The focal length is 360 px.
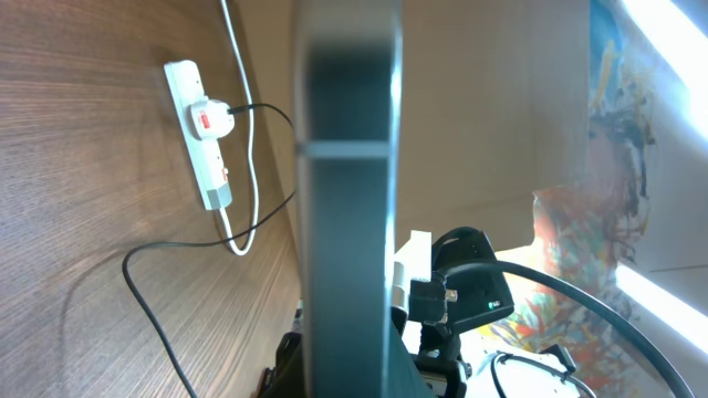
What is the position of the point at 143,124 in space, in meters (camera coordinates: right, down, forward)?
(-0.233, -0.084, 0.392)

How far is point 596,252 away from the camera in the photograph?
2.484 metres

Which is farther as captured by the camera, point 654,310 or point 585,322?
point 585,322

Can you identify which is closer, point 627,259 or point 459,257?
point 459,257

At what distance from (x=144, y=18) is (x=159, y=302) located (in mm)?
332

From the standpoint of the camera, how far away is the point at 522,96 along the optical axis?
834 mm

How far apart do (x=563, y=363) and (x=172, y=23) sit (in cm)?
65.0

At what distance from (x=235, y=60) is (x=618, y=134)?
2.511m

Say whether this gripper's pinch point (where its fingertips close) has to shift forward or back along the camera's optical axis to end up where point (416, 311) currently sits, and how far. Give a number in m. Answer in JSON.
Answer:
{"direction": "forward", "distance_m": 0.059}

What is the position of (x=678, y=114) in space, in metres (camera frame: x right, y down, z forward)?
(2.033, -0.540, 2.228)

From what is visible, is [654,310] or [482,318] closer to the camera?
[482,318]

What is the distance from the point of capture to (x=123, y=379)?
12.05 inches

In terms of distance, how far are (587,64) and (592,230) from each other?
6.601 feet

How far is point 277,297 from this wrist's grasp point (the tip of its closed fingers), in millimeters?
695

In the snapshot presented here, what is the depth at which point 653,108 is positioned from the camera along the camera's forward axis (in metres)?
2.271

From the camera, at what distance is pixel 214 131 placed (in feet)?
1.521

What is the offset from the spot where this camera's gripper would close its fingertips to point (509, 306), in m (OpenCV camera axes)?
(0.100, 0.035, 0.135)

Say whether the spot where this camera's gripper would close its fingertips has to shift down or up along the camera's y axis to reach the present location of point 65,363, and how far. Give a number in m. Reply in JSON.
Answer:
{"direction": "down", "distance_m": 0.085}

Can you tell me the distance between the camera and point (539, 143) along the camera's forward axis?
34.22 inches

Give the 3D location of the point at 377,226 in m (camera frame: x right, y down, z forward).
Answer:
(0.003, 0.004, 0.050)

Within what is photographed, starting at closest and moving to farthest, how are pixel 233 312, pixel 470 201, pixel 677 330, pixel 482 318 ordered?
pixel 482 318
pixel 233 312
pixel 470 201
pixel 677 330

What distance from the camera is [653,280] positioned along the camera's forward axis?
2533 millimetres

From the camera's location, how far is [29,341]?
235mm

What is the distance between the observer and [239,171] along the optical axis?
0.647 metres

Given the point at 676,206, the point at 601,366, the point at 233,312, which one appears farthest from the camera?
the point at 601,366

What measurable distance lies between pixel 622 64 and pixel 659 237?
121.0 cm

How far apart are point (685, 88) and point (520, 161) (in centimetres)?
201.6
